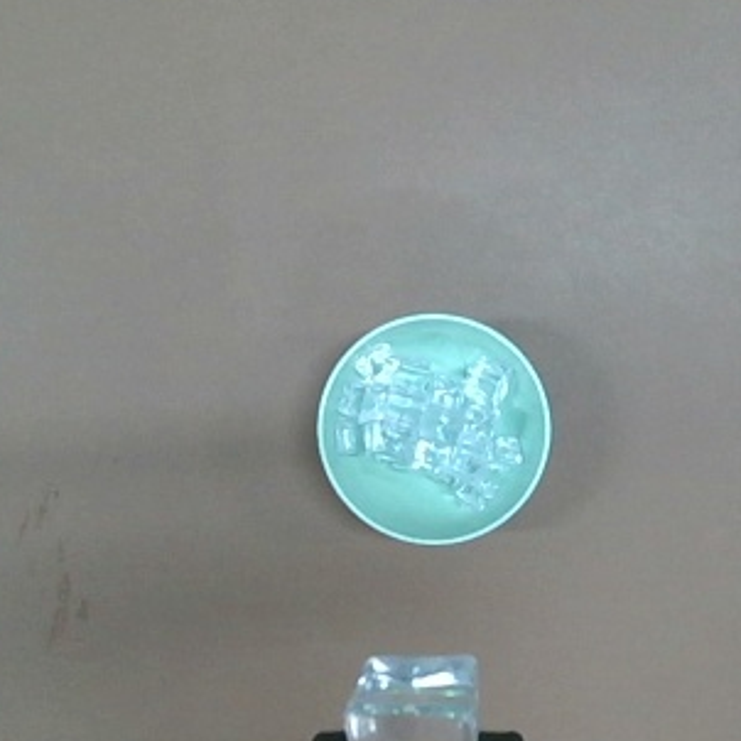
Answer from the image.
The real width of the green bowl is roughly 13.6 cm.
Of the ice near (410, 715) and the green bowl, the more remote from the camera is the green bowl.
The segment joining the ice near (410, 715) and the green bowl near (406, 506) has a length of 42.3 cm.
